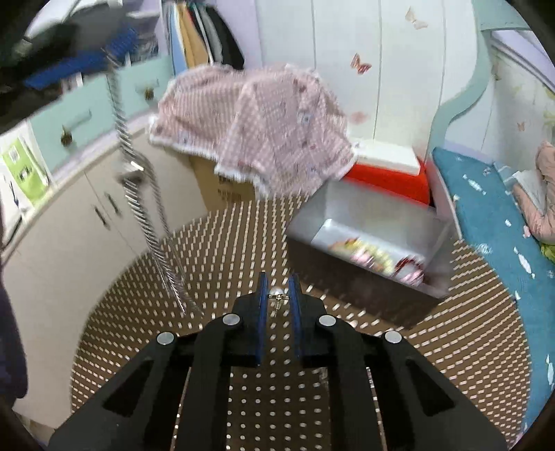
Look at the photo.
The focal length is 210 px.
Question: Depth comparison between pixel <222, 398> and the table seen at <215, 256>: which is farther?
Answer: Of pixel <222, 398> and the table seen at <215, 256>, the one sitting further away is the table seen at <215, 256>.

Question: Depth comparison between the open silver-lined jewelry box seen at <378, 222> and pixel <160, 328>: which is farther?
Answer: Of the open silver-lined jewelry box seen at <378, 222> and pixel <160, 328>, the one sitting further away is the open silver-lined jewelry box seen at <378, 222>.

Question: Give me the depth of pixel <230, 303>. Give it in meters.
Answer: The depth of pixel <230, 303> is 0.201 m.

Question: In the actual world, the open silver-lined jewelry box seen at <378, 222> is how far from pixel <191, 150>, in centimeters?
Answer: Measured in 3D, the distance from the open silver-lined jewelry box seen at <378, 222> to pixel <191, 150> is 88.2 cm.

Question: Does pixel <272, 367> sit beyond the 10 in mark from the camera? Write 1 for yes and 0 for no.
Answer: 0

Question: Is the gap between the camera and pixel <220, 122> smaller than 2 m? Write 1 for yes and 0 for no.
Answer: 1

